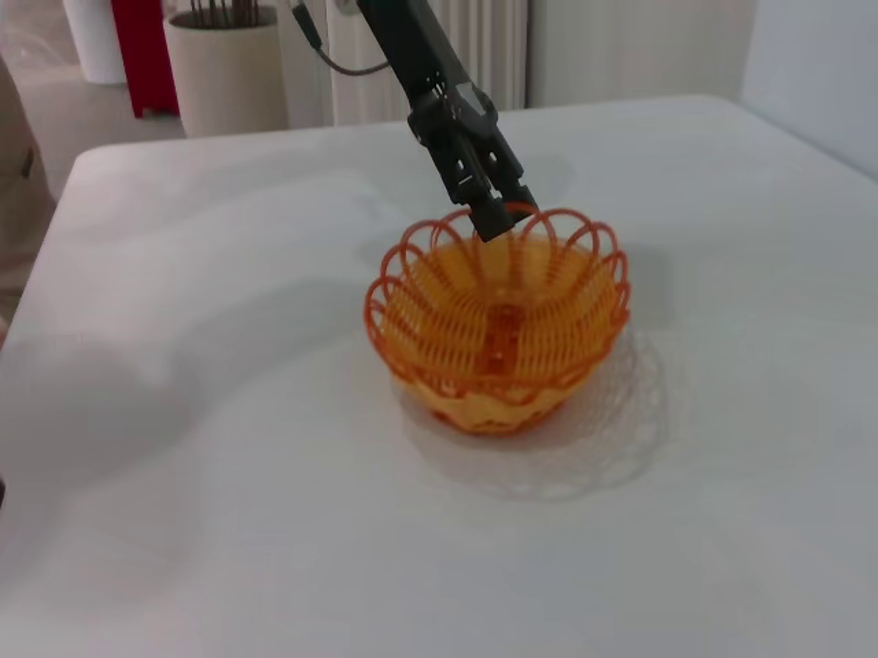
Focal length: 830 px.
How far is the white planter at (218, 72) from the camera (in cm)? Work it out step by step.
True size ~ 24.4 cm
Edge pixels: (173, 77), (280, 66)
Size in pixels = sqrt((280 - 173)**2 + (77 - 66)**2) = 108 px
Distance = focal length * true size / size in pixels = 830 * 24.4 / 108 = 187.5 cm
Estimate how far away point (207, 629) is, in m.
0.281
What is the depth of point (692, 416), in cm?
37.5
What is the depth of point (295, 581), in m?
0.297
